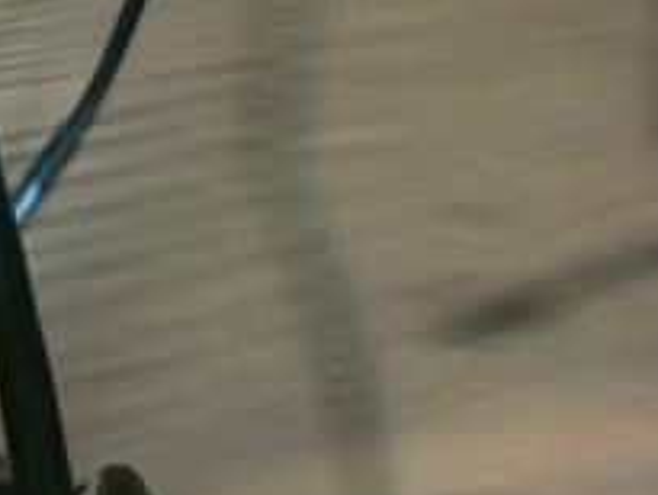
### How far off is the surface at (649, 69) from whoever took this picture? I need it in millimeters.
385 mm

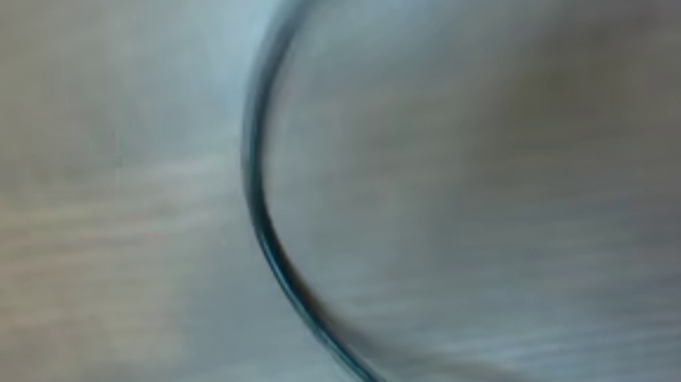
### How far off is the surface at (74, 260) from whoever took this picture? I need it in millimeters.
252 mm

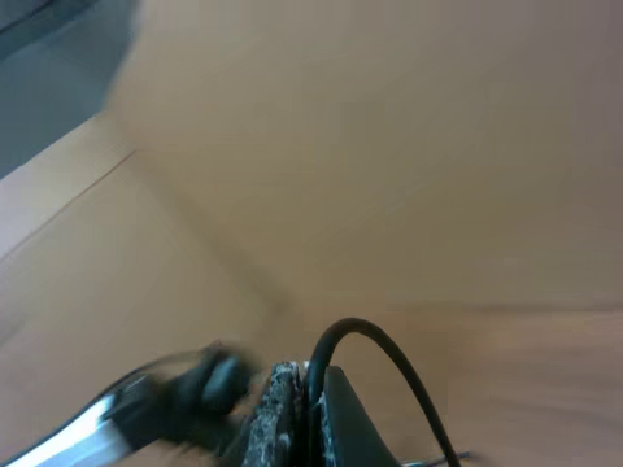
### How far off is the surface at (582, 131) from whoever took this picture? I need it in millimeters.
416 mm

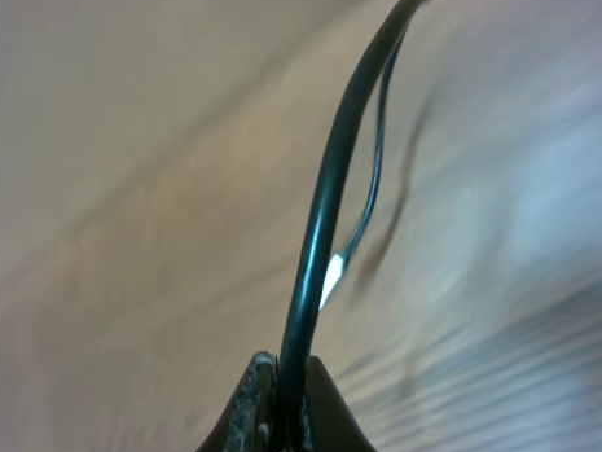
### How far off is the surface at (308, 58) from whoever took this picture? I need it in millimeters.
352 mm

